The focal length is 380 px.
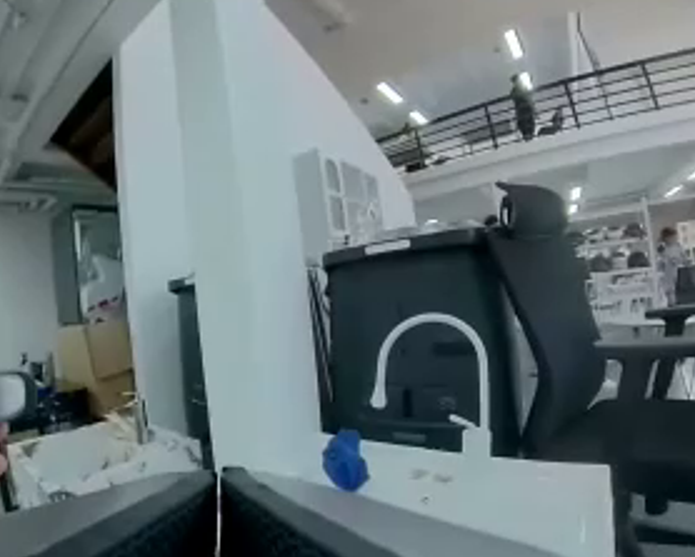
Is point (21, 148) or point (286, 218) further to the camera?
point (21, 148)

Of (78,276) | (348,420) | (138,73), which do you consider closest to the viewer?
(348,420)

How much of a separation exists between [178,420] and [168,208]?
3.485 ft

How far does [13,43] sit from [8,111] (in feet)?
2.33

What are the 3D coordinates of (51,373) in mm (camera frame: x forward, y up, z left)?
(1669, -560, 1653)

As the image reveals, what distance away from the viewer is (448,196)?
20.045 ft

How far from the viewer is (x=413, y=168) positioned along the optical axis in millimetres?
6381

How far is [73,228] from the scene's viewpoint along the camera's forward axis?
6.664ft

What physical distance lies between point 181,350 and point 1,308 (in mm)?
2814

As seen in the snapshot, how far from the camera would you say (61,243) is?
213.0 centimetres

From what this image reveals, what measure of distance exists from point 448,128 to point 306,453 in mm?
6244

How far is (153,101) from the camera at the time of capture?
1724 millimetres

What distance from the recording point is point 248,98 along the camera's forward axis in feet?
3.11

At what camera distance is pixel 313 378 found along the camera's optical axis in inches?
41.31

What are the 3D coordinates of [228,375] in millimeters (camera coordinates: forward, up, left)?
(912, -252, 294)

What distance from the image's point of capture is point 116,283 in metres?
2.22

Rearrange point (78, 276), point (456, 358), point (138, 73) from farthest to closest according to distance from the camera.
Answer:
point (78, 276) > point (138, 73) > point (456, 358)

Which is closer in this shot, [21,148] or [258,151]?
[258,151]

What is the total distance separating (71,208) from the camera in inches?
80.17

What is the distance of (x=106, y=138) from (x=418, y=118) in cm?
536.0

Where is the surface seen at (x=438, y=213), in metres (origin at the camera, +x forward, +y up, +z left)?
(6.198, 1.017, -1.460)

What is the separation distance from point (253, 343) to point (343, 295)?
416 mm

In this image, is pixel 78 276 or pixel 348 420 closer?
pixel 348 420
